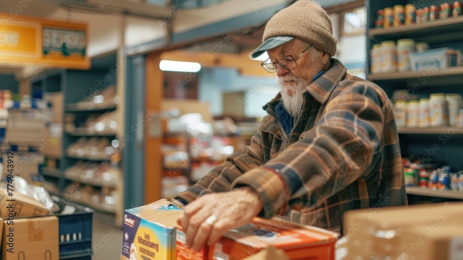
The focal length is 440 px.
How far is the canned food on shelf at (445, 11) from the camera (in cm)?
303.1
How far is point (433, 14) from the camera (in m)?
3.102
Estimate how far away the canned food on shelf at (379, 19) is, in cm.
339.6
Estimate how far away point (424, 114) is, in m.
3.166
